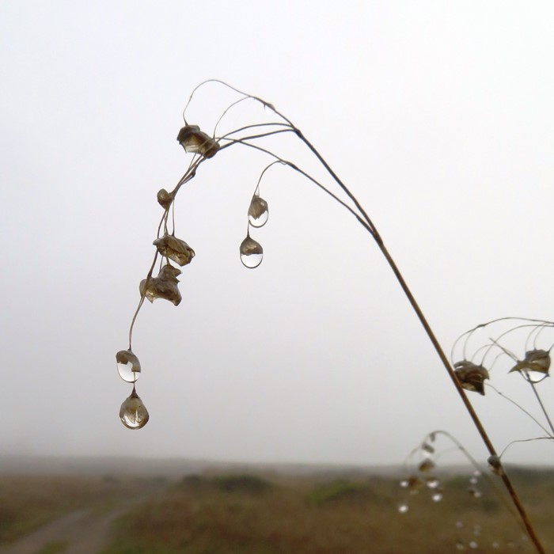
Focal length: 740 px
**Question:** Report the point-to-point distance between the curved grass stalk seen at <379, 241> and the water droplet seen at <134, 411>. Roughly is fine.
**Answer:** 4 centimeters

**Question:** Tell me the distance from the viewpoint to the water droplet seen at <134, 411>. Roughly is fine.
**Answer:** 9 centimeters

